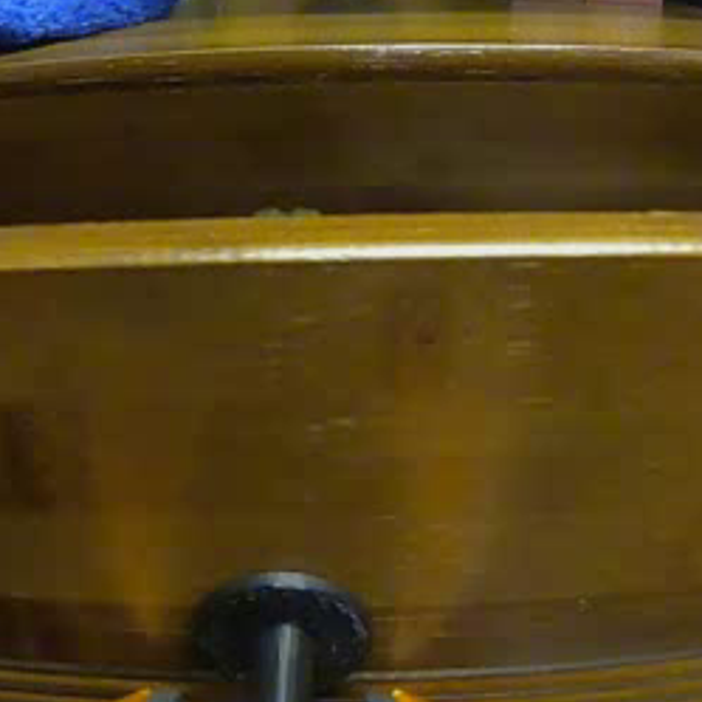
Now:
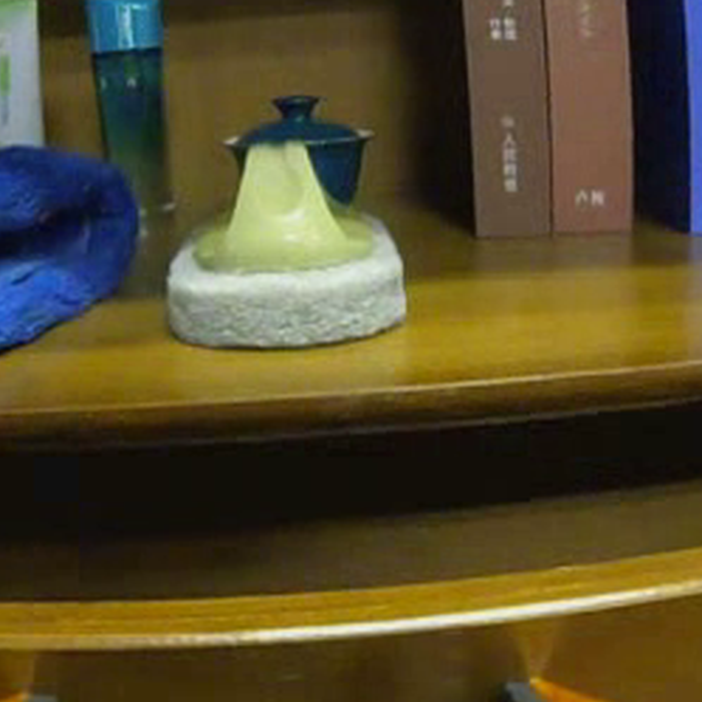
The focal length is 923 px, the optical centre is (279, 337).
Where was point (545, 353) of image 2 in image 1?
[568, 41]
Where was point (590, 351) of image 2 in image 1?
[617, 41]
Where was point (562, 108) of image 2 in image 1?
out of view
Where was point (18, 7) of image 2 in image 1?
out of view
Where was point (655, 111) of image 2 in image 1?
out of view
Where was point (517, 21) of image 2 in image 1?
out of view
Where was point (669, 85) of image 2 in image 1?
out of view
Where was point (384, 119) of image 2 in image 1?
out of view
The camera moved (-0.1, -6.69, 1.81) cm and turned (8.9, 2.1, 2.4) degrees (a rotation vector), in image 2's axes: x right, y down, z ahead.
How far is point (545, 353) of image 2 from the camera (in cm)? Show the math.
Same point in image 1: (568, 41)
Lens distortion: too large to triangulate
Depth by eye ≈ 24.2 cm
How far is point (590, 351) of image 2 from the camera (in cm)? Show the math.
Same point in image 1: (617, 41)
Lens distortion: too large to triangulate
Depth by eye ≈ 24.1 cm
